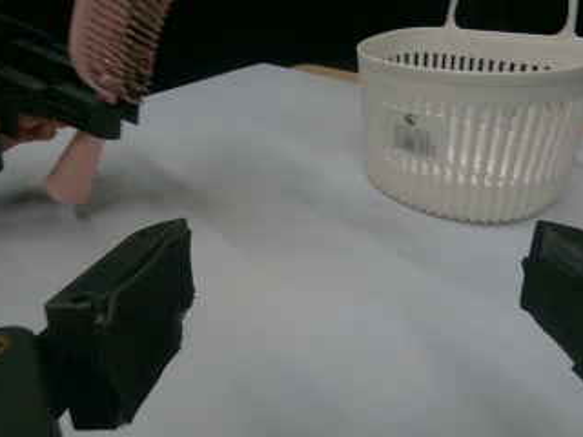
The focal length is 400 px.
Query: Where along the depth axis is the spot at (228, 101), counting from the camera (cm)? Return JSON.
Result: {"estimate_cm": 54.1}
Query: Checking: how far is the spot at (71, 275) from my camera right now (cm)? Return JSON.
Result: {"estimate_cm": 26.5}
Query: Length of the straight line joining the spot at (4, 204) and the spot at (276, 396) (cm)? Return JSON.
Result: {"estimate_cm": 31.7}
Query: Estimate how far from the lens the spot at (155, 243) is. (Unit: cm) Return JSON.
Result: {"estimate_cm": 8.0}
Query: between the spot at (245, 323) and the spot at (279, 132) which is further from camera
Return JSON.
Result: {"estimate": "spot at (279, 132)"}
